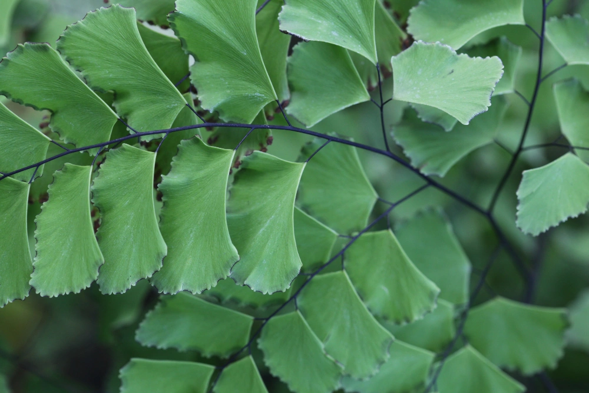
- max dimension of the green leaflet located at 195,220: 2.0 cm.
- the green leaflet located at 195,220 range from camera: 7.6 cm.
